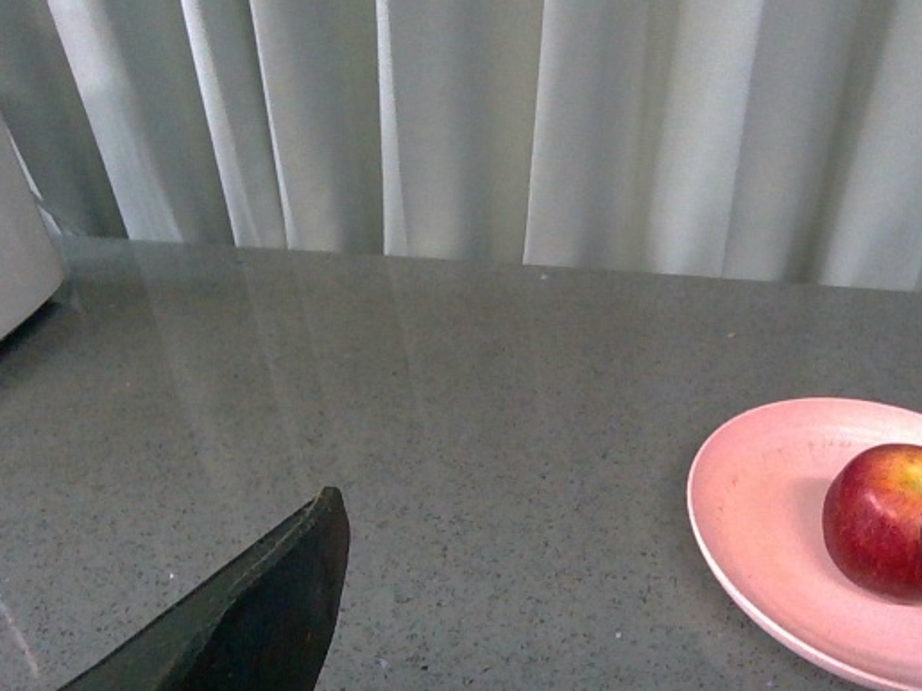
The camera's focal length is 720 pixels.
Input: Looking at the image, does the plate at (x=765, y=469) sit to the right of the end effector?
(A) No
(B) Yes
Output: B
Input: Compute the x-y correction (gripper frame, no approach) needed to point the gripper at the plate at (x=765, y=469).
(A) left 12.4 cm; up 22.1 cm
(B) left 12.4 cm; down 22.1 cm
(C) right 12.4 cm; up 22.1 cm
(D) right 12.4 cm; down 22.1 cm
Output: D
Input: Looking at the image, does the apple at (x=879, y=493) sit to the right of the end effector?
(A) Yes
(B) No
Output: A
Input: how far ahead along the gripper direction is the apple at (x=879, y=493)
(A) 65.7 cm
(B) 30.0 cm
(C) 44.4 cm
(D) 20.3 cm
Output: D
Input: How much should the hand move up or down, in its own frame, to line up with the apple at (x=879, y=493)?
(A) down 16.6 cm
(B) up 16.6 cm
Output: A
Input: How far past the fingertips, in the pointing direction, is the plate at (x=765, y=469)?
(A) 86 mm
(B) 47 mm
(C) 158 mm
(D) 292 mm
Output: D
